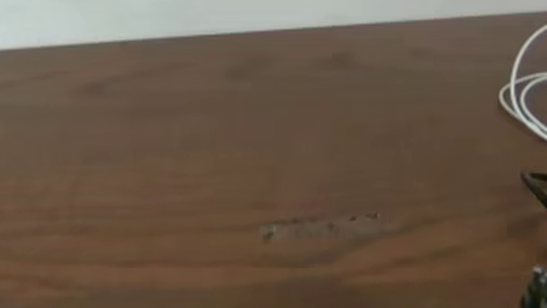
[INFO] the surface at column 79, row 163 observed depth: 423 mm
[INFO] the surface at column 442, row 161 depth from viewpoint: 414 mm
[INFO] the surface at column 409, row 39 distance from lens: 577 mm
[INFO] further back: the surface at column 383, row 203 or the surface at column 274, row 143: The surface at column 274, row 143
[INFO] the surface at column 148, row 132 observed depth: 456 mm
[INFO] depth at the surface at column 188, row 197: 388 mm
